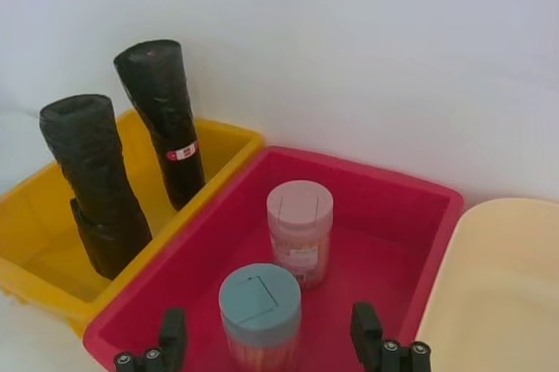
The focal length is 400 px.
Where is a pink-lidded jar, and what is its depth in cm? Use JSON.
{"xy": [299, 228], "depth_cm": 28.4}
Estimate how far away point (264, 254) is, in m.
0.366
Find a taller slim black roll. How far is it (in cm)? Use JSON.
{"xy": [159, 117], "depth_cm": 33.9}
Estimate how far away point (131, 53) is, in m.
0.326
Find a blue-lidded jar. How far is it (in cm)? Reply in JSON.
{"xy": [260, 324], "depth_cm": 22.2}
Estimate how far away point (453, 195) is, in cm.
30.6
